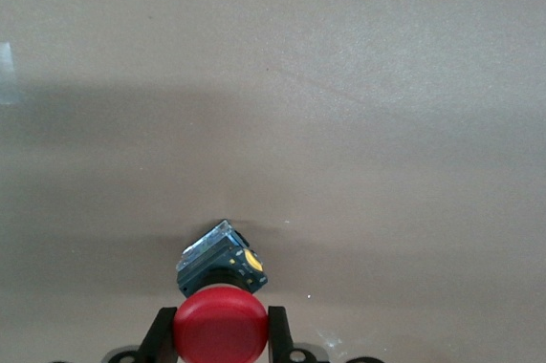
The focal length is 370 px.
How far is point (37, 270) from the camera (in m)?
0.214
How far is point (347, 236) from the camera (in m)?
0.216
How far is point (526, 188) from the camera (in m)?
0.212
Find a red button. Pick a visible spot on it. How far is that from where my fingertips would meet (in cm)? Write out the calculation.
Where the fingertips would meet: pixel (222, 328), depth: about 16.4 cm
Red button: pixel (220, 327), depth: about 14.1 cm
Ahead = object depth - fingertip depth = 14.1 - 16.4 = -2.3 cm
Right of the fingertips: about 0.1 cm
Down from the fingertips: about -0.9 cm
Total distance = sqrt(ahead^2 + right^2 + down^2) = sqrt((-2.3)^2 + 0.1^2 + (-0.9)^2) = 2.5 cm
